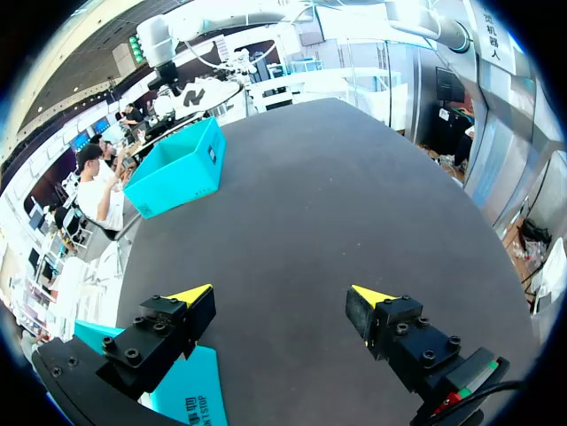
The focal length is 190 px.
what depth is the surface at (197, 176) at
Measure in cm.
46.4
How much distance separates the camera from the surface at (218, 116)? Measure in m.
2.222
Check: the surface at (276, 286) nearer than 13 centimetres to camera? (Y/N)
N
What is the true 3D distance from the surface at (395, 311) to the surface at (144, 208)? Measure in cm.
65.8
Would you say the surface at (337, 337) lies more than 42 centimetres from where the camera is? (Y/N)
N
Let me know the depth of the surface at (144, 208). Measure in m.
0.492
